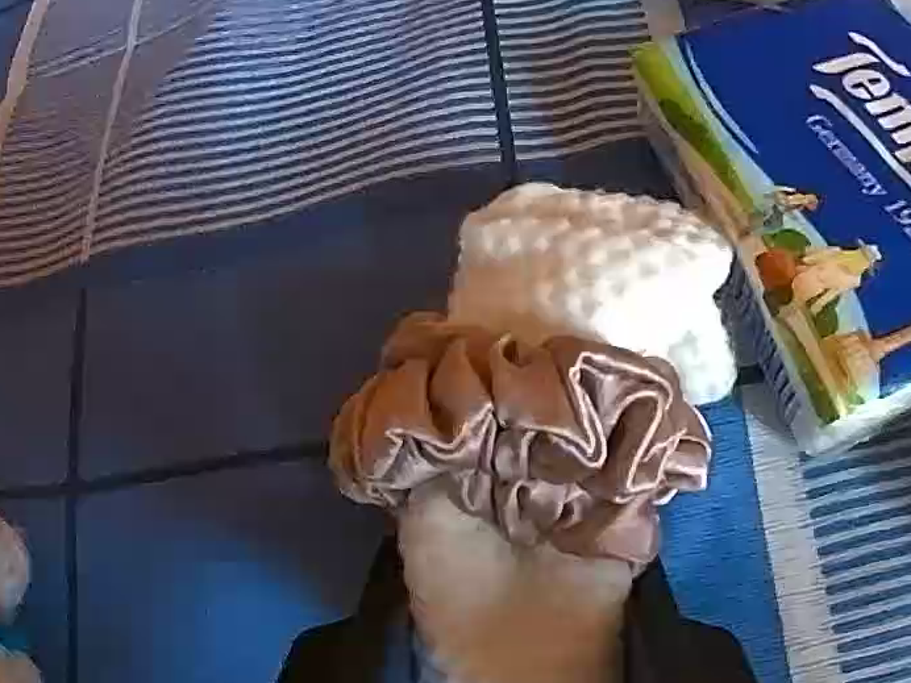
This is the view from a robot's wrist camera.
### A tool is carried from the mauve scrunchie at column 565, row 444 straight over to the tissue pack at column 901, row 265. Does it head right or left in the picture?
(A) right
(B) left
A

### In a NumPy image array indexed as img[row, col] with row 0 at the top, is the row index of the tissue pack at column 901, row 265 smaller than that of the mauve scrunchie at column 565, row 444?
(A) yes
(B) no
A

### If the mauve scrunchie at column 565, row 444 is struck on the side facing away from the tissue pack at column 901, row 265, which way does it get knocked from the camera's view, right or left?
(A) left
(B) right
B

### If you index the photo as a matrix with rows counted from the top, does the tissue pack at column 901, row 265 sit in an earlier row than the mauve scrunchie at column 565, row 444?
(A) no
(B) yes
B

